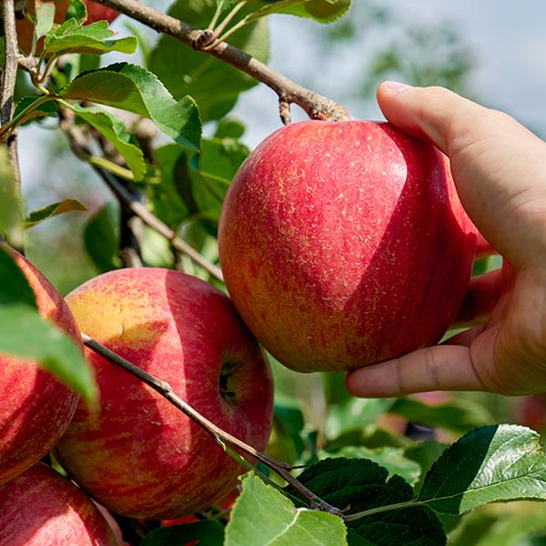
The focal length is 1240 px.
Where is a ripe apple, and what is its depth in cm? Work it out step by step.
Position in the image: (344, 245)
Opposite edges: (238, 172), (451, 318)
Apparent size = √((451 − 238)² + (318 − 172)²) = 258 px
Real size ≈ 8.3 cm
Distance = focal length × real size ÷ apparent size = 1240 × 8.3 ÷ 258 = 39.9 cm
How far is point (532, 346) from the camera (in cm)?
39.6
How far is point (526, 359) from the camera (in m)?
0.404
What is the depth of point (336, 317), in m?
0.398
